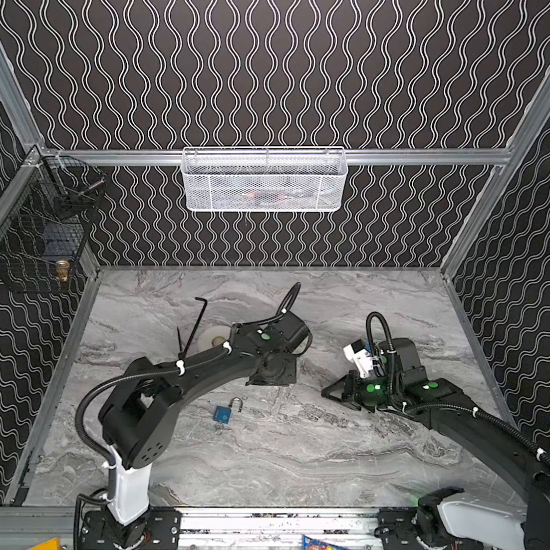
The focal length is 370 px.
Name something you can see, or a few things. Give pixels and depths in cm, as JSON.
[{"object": "blue padlock", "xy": [221, 413], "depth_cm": 90.9}, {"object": "white mesh basket", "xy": [296, 183], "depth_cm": 95.8}, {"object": "black hex key", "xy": [199, 317], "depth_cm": 109.8}, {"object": "black wire basket", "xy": [43, 238], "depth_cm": 92.5}, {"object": "brass item in black basket", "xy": [61, 265], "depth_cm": 82.4}]
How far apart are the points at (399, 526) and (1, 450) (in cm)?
86.4
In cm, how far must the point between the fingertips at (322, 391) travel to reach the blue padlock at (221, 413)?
25.5
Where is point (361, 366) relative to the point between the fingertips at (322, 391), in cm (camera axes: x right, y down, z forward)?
7.1, -6.3, -5.4
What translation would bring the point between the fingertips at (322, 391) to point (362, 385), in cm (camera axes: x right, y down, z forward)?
6.2, -3.1, -8.7
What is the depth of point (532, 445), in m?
0.48
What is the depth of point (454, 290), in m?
1.23
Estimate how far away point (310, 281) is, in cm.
119.7
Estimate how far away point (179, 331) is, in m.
1.06
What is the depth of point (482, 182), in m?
1.01
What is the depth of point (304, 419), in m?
0.91
